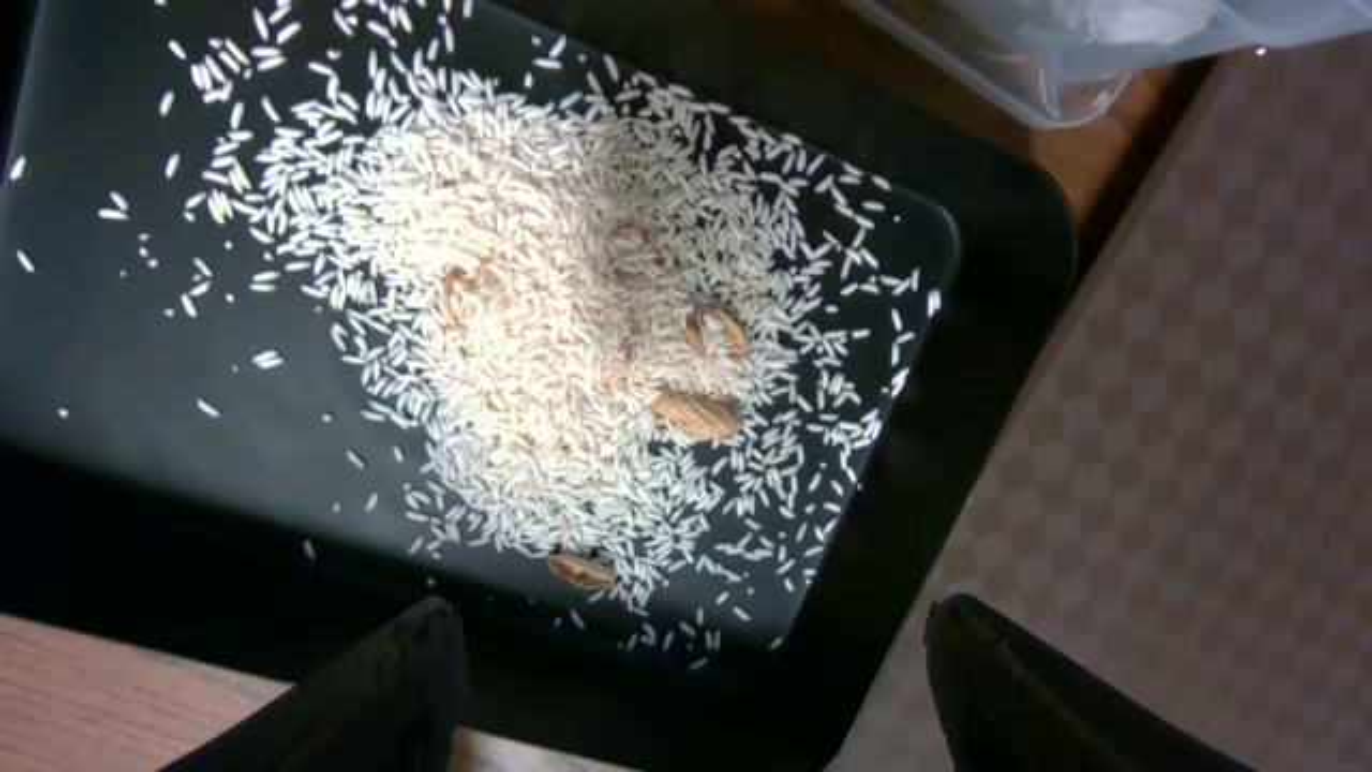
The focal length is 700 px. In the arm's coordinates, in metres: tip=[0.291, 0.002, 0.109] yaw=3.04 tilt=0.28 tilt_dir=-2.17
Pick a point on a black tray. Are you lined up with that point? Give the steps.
Black tray: at (168, 577)
Spot straight below the gripper: (635, 422)
Error right in the image ≈ -0.124 m
Error up in the image ≈ -0.037 m
Image right, in the arm's axes = (cos(yaw), sin(yaw)) = (cos(3.04), sin(3.04)) = (-0.995, 0.101)
Image up, in the arm's axes = (-sin(yaw), cos(yaw)) = (-0.101, -0.995)
Move = error right * image right + error up * image up = -0.124 * (-0.995, 0.101) + (-0.037) * (-0.101, -0.995) = (0.127, 0.024) m
New position = tip + move = (0.291, 0.002) + (0.127, 0.024) = (0.418, 0.026) m
Distance to move = sqrt(0.127^2 + 0.024^2) = 0.129 m
Lined up (within 0.02 m)? 0.129 >= 0.02, so no
